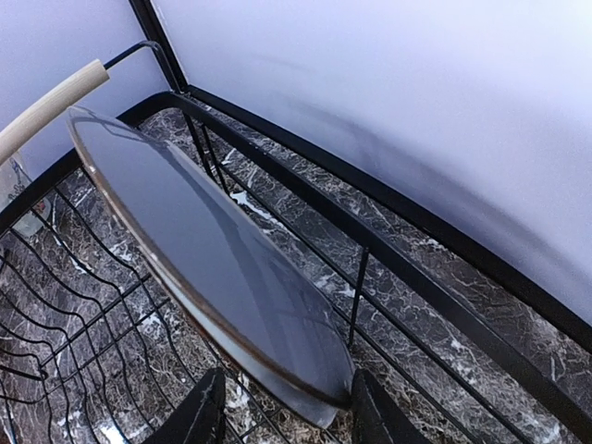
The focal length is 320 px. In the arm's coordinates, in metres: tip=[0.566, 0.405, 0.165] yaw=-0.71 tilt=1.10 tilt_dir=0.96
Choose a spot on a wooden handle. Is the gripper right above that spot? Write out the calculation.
Wooden handle: at (93, 74)
Going straight down, the gripper lands at: (288, 383)
Error right in the picture ≈ -0.122 m
Error up in the picture ≈ 0.167 m
Picture right, in the arm's axes = (cos(yaw), sin(yaw)) = (cos(-0.71), sin(-0.71)) = (0.758, -0.652)
Picture up, in the arm's axes = (-sin(yaw), cos(yaw)) = (0.652, 0.758)
Move = error right × picture right + error up × picture up = -0.122 × (0.758, -0.652) + 0.167 × (0.652, 0.758) = (0.016, 0.206) m
New position = tip + move = (0.566, 0.405) + (0.016, 0.206) = (0.582, 0.611) m
Distance to move = √(0.016² + 0.206²) = 0.207 m
Lined up (within 0.02 m)? 0.207 ≥ 0.02, so no
